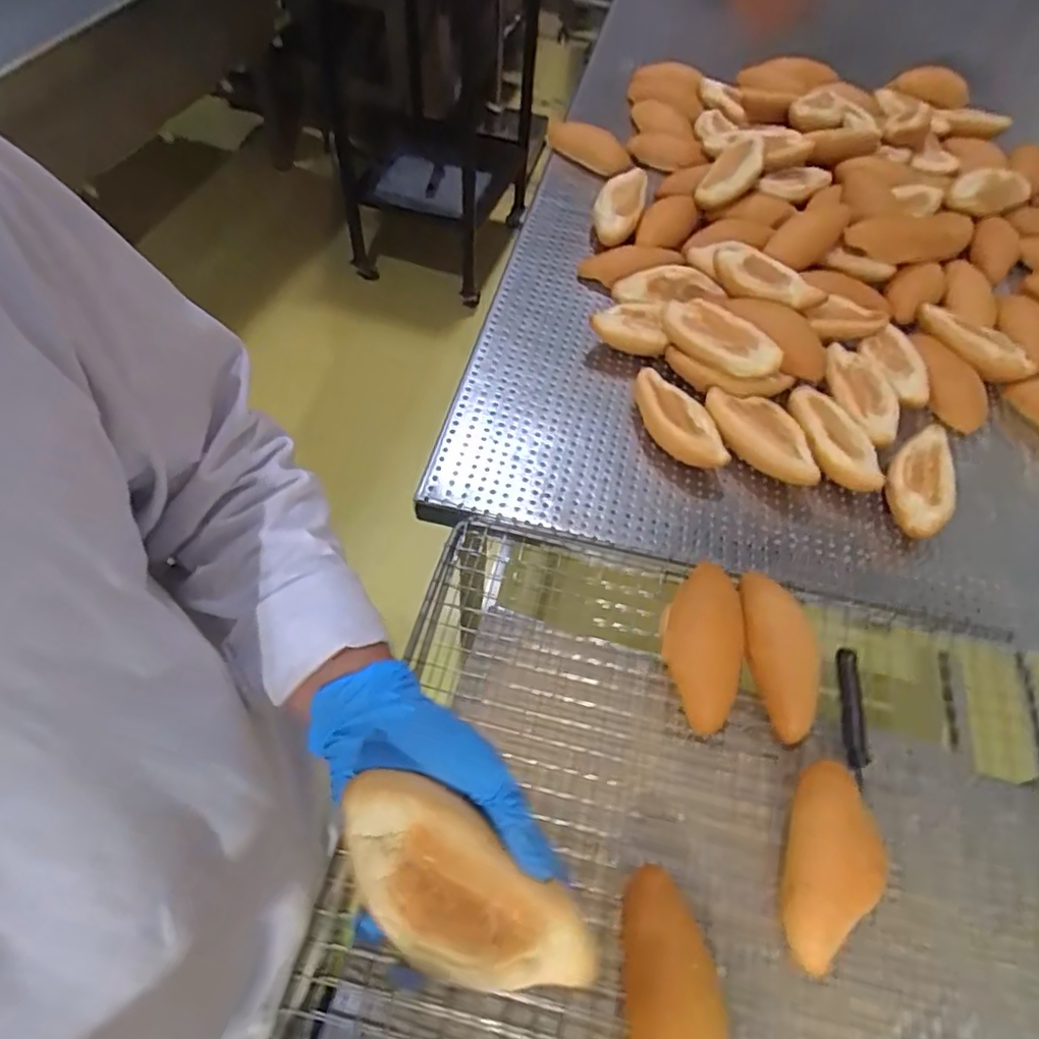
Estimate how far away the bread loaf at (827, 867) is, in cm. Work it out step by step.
Opposite edges: (843, 764), (813, 977)
Physical span ≈ 16.0 cm
Span in pixels = √((843 − 813)² + (977 − 764)²) = 215 px
Focal length ≈ 640 px
Depth = focal length × physical span ÷ span in pixels = 640 × 16.0 ÷ 215 = 47.6 cm
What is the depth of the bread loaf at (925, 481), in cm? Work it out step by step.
Opposite edges: (912, 436), (929, 538)
Physical span ≈ 11.1 cm
Span in pixels = √((929 − 912)² + (538 − 436)²) = 103 px
Depth = focal length × physical span ÷ span in pixels = 640 × 11.1 ÷ 103 = 69.0 cm
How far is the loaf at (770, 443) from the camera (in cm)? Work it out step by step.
Opposite edges: (705, 399), (821, 477)
Physical span ≈ 15.5 cm
Span in pixels = √((821 − 705)² + (477 − 399)²) = 140 px
Depth = focal length × physical span ÷ span in pixels = 640 × 15.5 ÷ 140 = 70.9 cm
